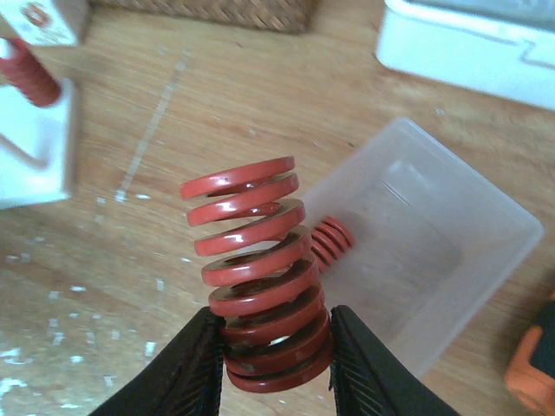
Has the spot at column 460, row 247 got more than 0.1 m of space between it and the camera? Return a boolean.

True

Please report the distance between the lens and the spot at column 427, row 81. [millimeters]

321 mm.

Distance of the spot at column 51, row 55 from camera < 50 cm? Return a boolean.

True

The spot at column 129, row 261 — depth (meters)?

0.260 m.

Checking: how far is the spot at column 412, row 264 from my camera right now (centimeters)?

25.3 cm.

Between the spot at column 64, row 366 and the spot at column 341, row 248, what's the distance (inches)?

8.3 in.

